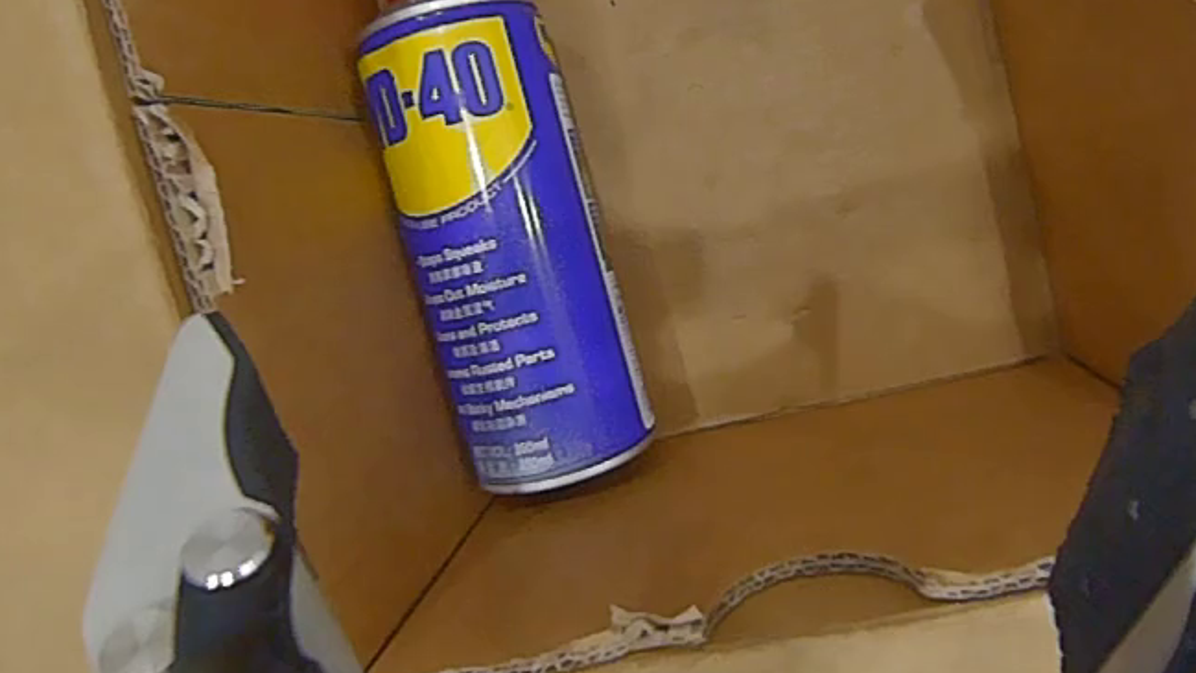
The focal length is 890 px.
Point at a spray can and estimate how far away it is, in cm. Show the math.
Location: (504, 236)
Endpoints: (397, 221), (585, 169)
Apparent size = sqrt((585 - 397)**2 + (221 - 169)**2) = 195 px
Physical size ~ 6.2 cm
Distance = focal length * physical size / apparent size = 890 * 6.2 / 195 = 28.3 cm
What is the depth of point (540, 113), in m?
0.280
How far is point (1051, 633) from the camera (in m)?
0.183
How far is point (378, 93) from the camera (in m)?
0.276
